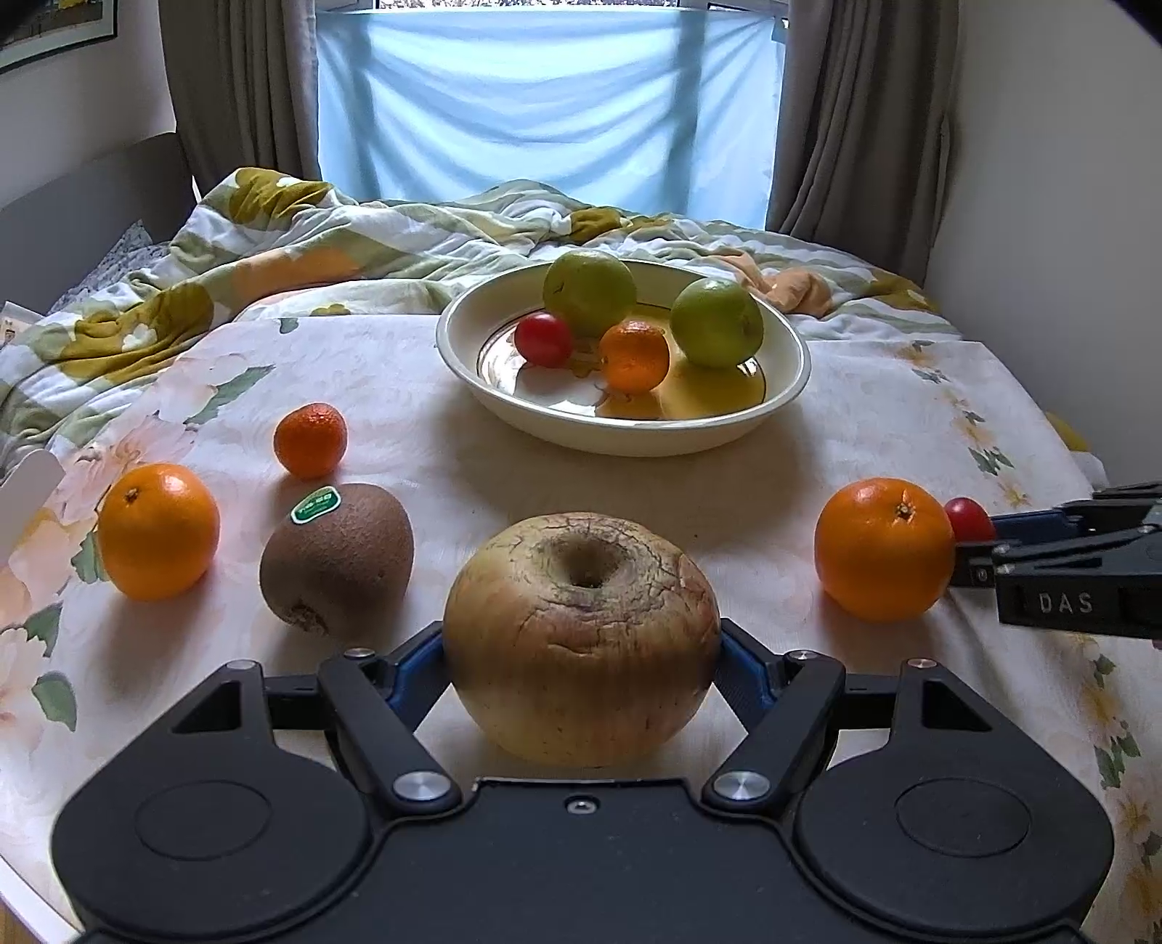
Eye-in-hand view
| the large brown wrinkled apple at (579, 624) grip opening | 6 centimetres. |
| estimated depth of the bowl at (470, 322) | 29 centimetres. |
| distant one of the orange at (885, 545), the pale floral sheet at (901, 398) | The pale floral sheet. |
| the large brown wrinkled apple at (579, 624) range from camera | 11 centimetres. |
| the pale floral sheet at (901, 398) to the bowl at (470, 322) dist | 27 centimetres. |
